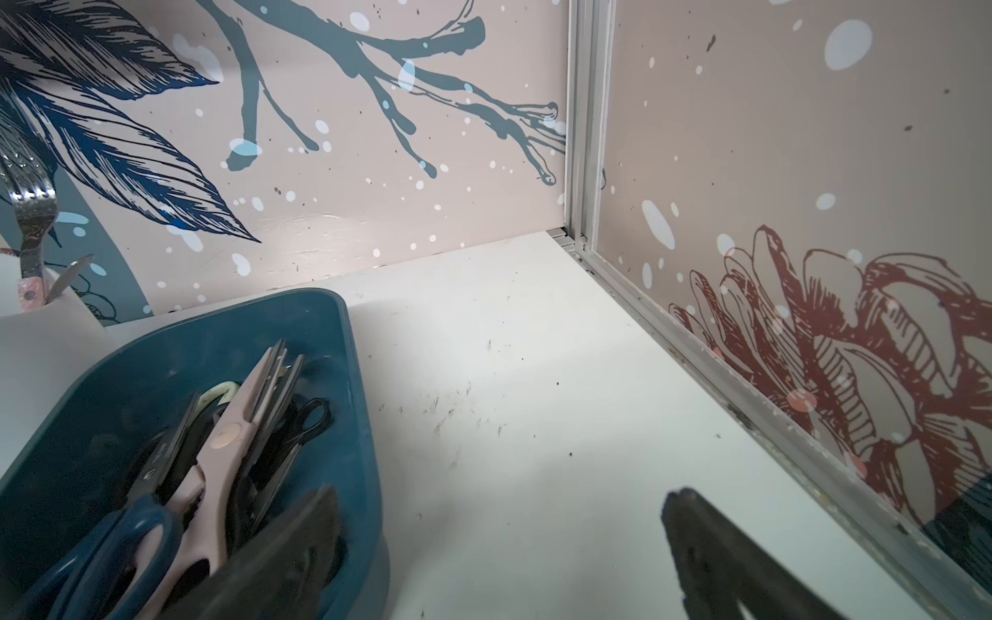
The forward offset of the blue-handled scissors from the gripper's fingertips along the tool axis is 2.2 centimeters.
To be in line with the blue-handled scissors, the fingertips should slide 17.3 centimeters left.
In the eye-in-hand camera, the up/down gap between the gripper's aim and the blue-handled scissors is 7.1 centimeters down.
